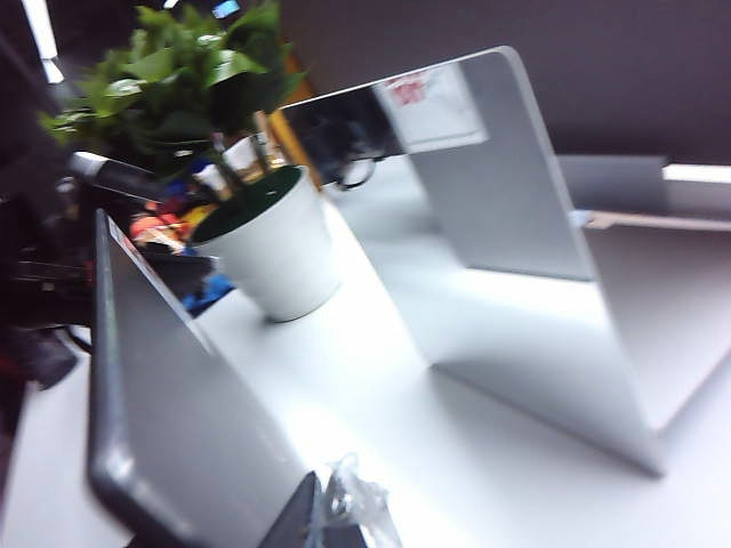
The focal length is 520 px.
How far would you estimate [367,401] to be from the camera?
17.22 inches

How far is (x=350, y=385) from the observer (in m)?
0.47

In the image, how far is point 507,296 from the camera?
27.8 cm

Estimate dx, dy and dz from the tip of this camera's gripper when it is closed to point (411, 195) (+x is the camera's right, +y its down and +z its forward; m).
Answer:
(0.031, -0.079, 0.189)

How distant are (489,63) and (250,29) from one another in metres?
0.36

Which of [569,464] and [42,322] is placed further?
[42,322]

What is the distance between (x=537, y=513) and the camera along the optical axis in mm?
289

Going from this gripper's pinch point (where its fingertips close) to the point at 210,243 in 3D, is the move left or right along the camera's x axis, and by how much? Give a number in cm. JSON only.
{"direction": "left", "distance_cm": 15.7}

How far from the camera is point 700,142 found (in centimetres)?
42.9

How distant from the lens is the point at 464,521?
0.31 metres

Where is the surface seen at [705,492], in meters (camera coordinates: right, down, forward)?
(0.164, 0.109, 0.256)

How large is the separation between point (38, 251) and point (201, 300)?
0.35 meters

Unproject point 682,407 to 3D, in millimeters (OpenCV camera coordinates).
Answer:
(177, 77, 298)

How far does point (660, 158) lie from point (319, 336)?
365mm

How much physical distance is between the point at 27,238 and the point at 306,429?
27.2cm

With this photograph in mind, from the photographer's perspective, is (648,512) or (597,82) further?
(597,82)

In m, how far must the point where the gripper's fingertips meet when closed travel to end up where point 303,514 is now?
0.01

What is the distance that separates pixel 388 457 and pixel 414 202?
192 mm

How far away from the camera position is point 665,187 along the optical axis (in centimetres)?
44.9

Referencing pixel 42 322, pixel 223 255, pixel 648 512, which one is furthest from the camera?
pixel 223 255

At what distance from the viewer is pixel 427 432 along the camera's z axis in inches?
14.82

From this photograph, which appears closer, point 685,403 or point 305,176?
point 685,403

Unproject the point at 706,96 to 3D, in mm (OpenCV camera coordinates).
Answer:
(258, -136, 402)

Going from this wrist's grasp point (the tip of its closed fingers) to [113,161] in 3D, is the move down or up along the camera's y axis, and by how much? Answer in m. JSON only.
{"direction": "up", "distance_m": 0.128}

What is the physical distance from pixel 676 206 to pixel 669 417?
21.8cm

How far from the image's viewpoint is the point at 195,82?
0.45m

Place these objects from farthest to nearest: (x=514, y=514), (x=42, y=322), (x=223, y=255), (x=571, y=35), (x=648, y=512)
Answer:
(x=223, y=255) → (x=571, y=35) → (x=42, y=322) → (x=514, y=514) → (x=648, y=512)
